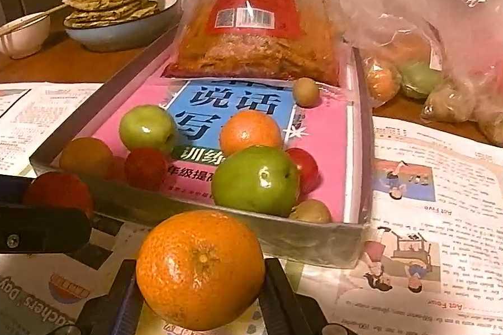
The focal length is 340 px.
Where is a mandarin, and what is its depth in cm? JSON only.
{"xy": [201, 266], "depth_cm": 9.4}
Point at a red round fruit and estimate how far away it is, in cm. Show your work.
Location: (145, 163)
Edges: (124, 168), (167, 168)
Size in the image = 167 − 124 = 43 px
Physical size ≈ 2.8 cm
Distance from the camera = focal length × physical size / size in the image = 340 × 2.8 / 43 = 22.1 cm
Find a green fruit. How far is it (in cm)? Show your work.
Location: (260, 178)
Edges: (215, 171), (298, 185)
Size in the image = √((298 − 215)² + (185 − 171)²) = 84 px
Physical size ≈ 4.5 cm
Distance from the camera = focal length × physical size / size in the image = 340 × 4.5 / 84 = 18.2 cm
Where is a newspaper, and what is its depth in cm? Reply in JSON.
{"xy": [478, 261], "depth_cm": 16.8}
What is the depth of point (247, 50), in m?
0.311
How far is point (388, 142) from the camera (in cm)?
26.4
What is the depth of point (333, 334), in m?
0.073
